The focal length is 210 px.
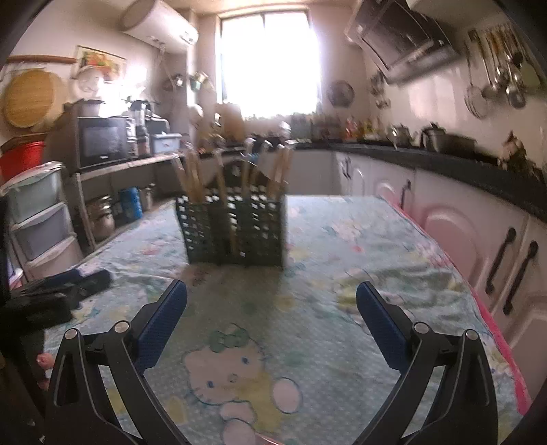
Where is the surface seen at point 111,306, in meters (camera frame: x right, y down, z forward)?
(-0.239, 0.122, 0.227)

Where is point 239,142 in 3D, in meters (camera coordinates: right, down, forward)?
(-0.356, -0.899, 2.156)

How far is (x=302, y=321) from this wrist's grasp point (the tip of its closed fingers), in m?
0.12

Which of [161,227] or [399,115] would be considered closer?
[161,227]

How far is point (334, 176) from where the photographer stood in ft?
5.47

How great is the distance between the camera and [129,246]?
1.388 feet

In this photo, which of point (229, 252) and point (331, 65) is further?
point (331, 65)

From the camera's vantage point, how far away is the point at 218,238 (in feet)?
1.08

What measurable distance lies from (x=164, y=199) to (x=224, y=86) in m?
1.56

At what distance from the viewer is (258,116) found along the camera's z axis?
2.13m

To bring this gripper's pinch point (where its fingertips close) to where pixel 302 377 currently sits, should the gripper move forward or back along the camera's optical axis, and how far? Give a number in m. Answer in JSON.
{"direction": "forward", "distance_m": 0.019}

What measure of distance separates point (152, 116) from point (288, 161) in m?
1.39

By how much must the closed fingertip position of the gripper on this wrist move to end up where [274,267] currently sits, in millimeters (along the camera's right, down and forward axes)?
(3, 30, 194)

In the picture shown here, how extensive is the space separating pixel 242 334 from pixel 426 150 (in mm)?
1195

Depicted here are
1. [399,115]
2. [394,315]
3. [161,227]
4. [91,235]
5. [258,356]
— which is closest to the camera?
[394,315]

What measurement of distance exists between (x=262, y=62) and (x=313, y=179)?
1.60 meters

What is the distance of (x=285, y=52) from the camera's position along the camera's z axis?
6.025 ft

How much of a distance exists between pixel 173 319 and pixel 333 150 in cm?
173.0

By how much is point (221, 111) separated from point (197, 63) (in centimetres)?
73.0

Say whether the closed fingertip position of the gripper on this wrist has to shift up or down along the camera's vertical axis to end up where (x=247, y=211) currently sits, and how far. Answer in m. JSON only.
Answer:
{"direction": "up", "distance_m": 0.057}

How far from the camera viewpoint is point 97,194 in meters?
1.07

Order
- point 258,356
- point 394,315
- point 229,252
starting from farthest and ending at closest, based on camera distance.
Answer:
1. point 229,252
2. point 258,356
3. point 394,315

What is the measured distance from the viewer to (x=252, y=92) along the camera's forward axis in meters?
2.07

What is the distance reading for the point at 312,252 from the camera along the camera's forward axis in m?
0.36

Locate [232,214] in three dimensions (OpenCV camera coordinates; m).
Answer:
(-0.059, -0.016, 0.312)

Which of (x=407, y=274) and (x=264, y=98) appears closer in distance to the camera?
(x=407, y=274)

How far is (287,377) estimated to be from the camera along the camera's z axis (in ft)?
0.49
